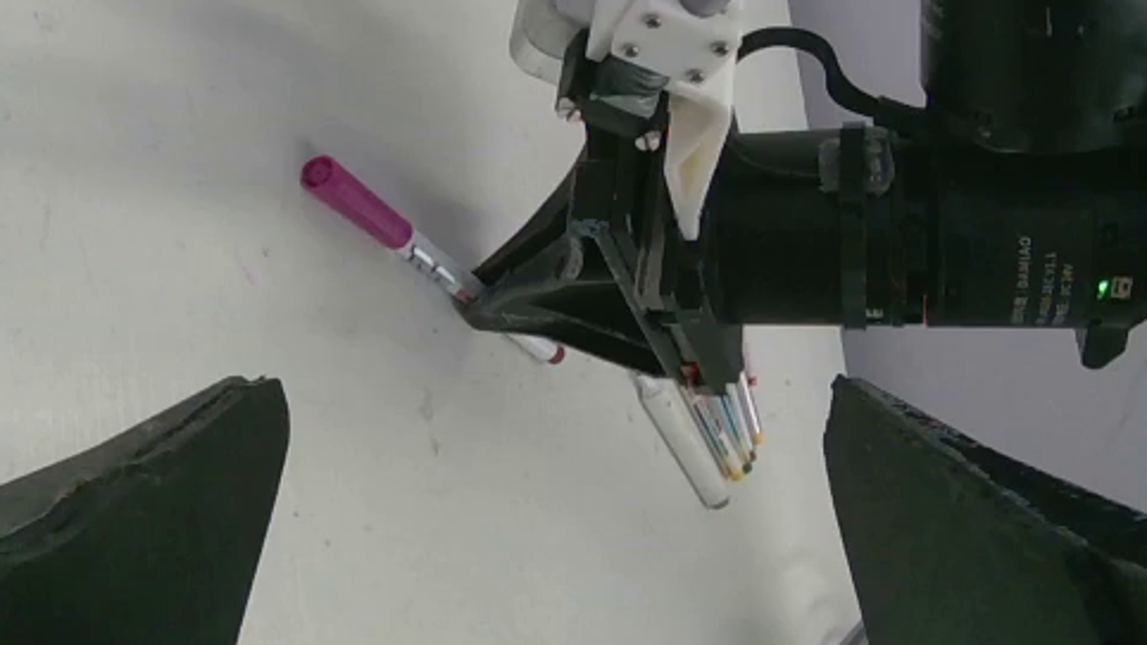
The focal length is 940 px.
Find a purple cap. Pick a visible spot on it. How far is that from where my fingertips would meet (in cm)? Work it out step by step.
Where the fingertips would meet: pixel (548, 399), depth ≈ 14.9 cm
Purple cap: pixel (322, 174), depth ≈ 28.8 cm
Forward = object depth − fingertip depth = 28.8 − 14.9 = 13.9 cm
Right of the fingertips ≈ -7.0 cm
Down from the fingertips ≈ -5.2 cm
Total distance = √(forward² + right² + down²) = √(13.9² + (-7.0)² + (-5.2)²) = 16.4 cm
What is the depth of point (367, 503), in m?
0.29
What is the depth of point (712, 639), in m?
0.48
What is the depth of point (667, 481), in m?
0.46
